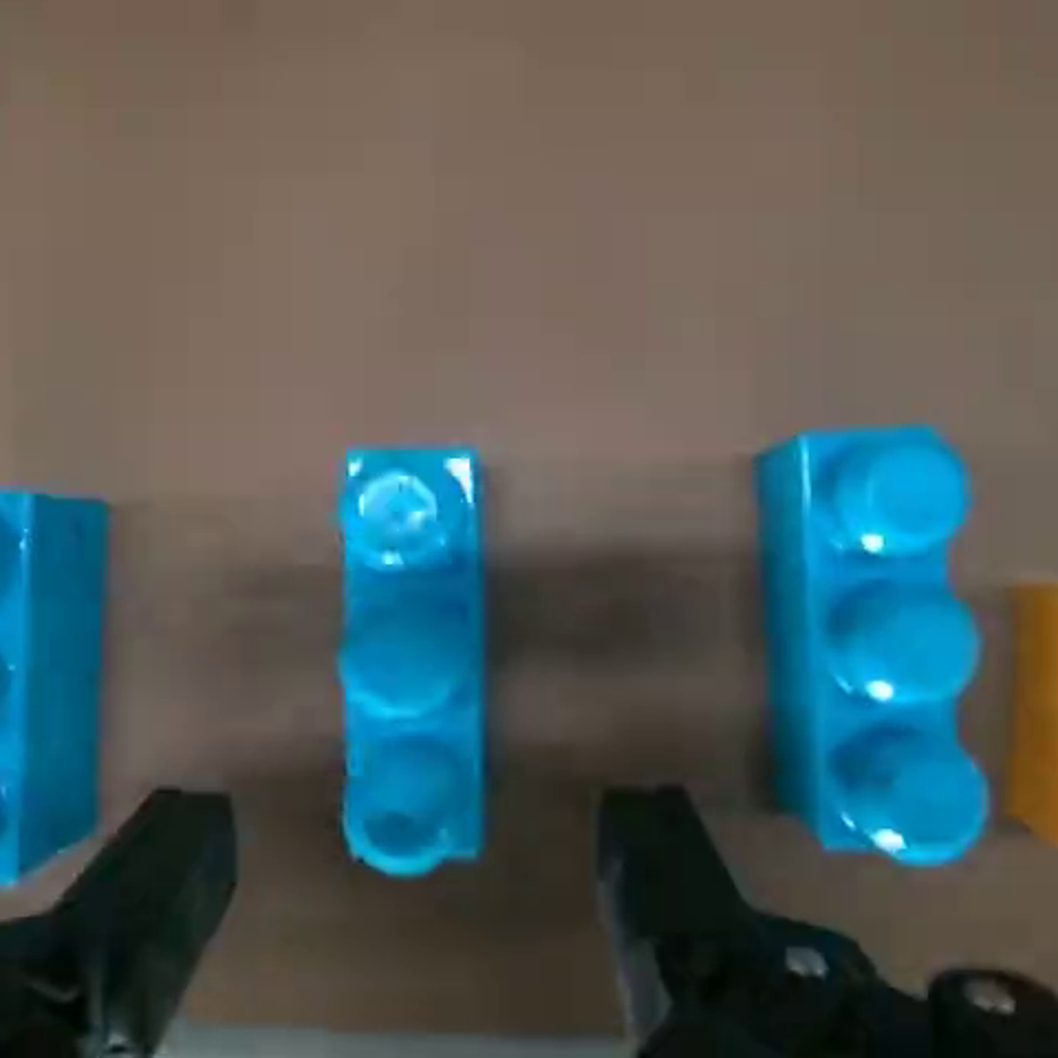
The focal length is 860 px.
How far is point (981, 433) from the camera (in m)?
0.226
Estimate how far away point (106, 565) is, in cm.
23.9
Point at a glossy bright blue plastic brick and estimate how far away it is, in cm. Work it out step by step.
Location: (408, 512)
Opposite edges: (412, 450), (412, 873)
Size in pixels = 873 - 450 = 423 px
True size: about 9.1 cm
Distance = focal length * true size / size in pixels = 860 * 9.1 / 423 = 18.5 cm
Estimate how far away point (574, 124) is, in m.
0.232
